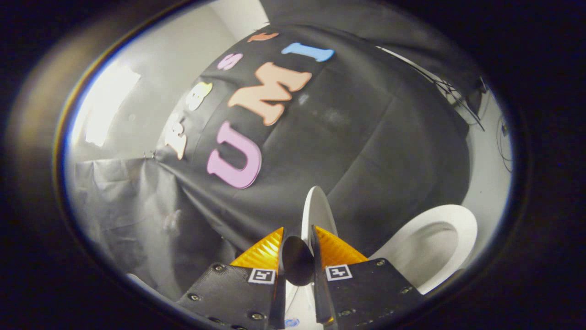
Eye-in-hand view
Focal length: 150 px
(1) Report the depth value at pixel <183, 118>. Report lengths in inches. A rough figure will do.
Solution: 30 in
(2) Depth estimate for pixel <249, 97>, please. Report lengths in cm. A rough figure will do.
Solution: 63 cm
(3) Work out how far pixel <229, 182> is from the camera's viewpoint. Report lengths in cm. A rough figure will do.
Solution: 71 cm
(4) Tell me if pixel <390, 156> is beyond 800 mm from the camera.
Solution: no
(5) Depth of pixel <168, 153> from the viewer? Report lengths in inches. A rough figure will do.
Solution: 33 in
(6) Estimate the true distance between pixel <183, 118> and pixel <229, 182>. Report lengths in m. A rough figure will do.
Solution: 0.67 m
